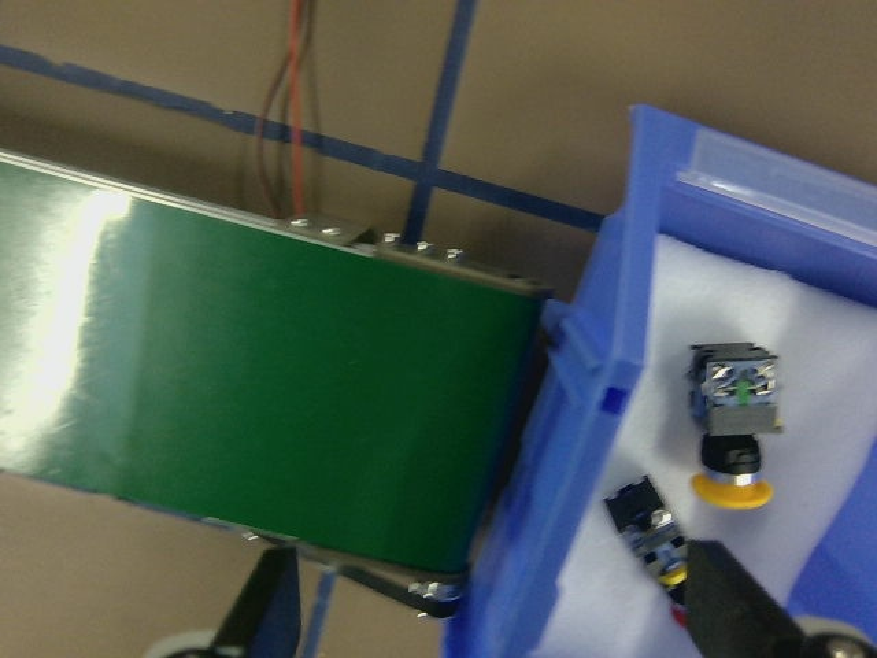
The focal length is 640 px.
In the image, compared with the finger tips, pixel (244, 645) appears lower.
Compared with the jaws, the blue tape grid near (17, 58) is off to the left.
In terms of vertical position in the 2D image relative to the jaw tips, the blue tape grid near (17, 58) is further up.
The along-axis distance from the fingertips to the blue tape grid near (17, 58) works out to 19 centimeters.
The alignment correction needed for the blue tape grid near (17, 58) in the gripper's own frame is 23 centimeters left and 18 centimeters up.
